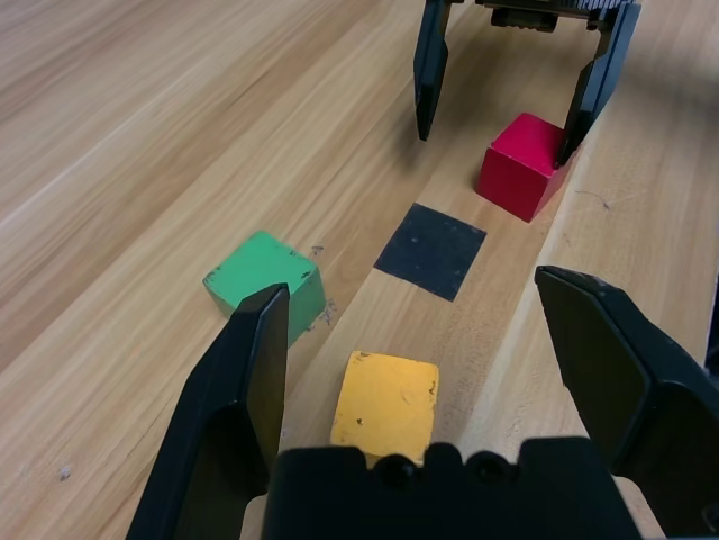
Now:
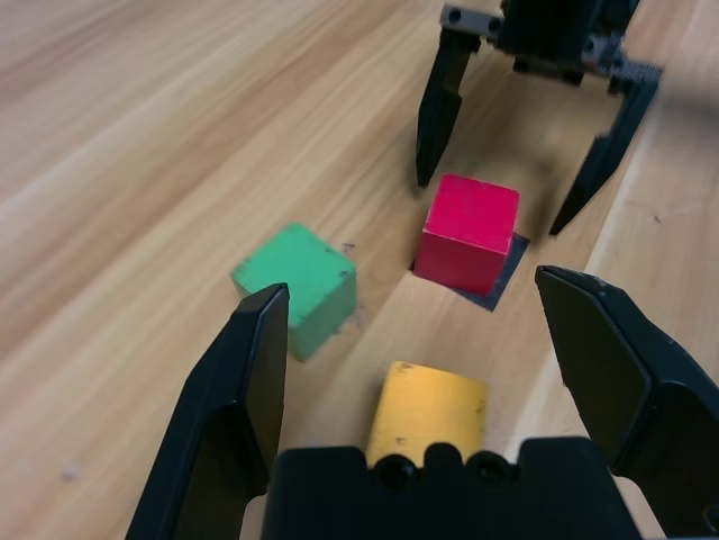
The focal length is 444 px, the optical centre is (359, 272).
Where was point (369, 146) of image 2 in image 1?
[334, 153]
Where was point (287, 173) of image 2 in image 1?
[257, 184]
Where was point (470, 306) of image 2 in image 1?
[431, 297]
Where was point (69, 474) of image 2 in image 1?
[64, 474]
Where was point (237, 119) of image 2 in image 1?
[209, 135]
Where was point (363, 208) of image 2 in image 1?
[330, 212]
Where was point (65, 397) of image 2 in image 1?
[58, 405]
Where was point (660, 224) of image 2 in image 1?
[608, 210]
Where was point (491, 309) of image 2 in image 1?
[451, 299]
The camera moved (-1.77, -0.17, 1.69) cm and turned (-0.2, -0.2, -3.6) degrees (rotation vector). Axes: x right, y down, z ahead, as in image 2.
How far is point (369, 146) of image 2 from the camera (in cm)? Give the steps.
In image 1: (334, 153)
Lens distortion: small
Without the rotation = (334, 153) rotated by (0.2, 0.2, 3.6) degrees = (343, 150)
Disparity in x = 343 − 369 = -26 px
Pixels from centre = 343 − 359 = -16 px
Depth = (focal length × move right − pixels from centre × move ahead) / disparity = (444 × (-1.77) − (-16) × 1.69) / (-26) = (-785.88 − (-27.04)) / (-26) = -758.84 / (-26) = 29.2 cm
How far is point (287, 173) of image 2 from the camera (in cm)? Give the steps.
In image 1: (257, 184)
Lens distortion: small
Without the rotation = (257, 184) rotated by (0.2, 0.2, 3.6) degrees = (264, 176)
Disparity in x = 264 − 287 = -23 px
Pixels from centre = 264 − 359 = -95 px
Depth = (focal length × move right − pixels from centre × move ahead) / disparity = (444 × (-1.77) − (-95) × 1.69) / (-23) = (-785.88 − (-160.55)) / (-23) = -625.33 / (-23) = 27.2 cm
